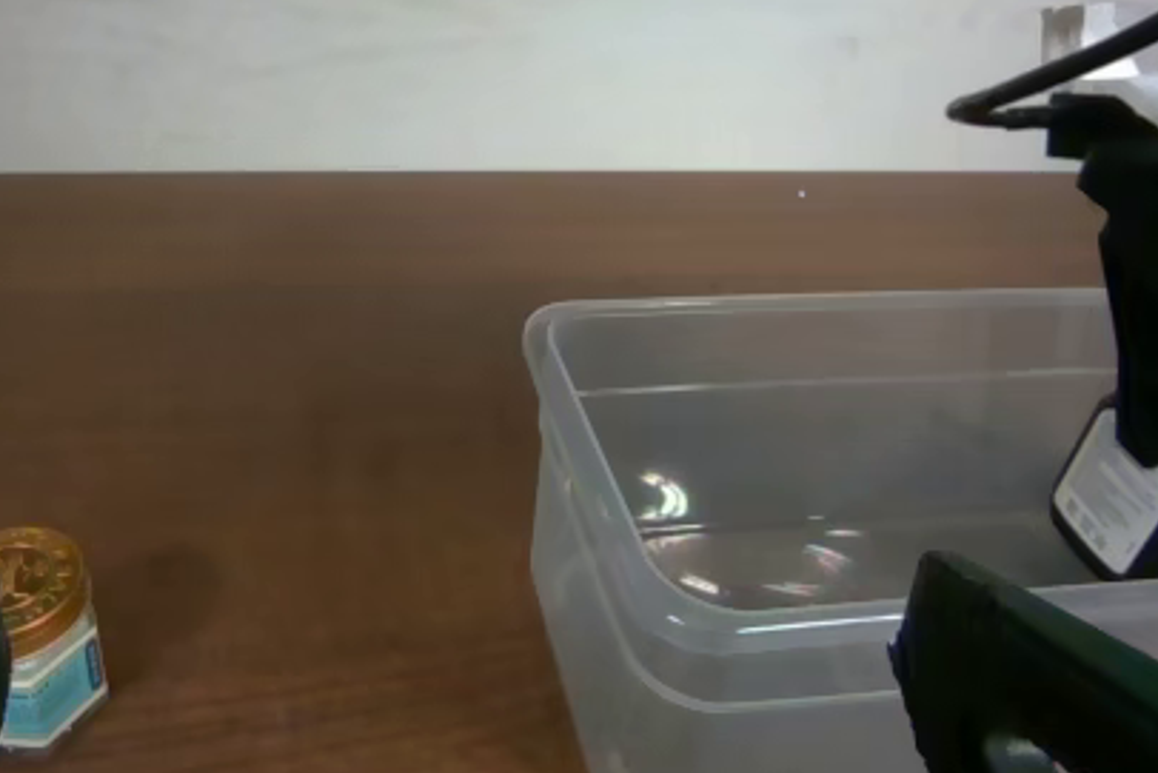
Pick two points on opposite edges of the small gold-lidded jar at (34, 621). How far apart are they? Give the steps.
True span: about 6.0 cm
Endpoints: (15, 528), (59, 737)
Span in the image = sqrt((59 - 15)^2 + (737 - 528)^2) = 214 px
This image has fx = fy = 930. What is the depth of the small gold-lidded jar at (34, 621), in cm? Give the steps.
Depth = focal length * true span / span in the image = 930 * 6.0 / 214 = 26.1 cm
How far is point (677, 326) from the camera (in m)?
0.298
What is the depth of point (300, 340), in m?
0.448
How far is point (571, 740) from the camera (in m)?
0.273
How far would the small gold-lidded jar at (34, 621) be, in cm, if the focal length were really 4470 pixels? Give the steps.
Depth = focal length * true span / span in the image = 4470 * 6.0 / 214 = 125.3 cm
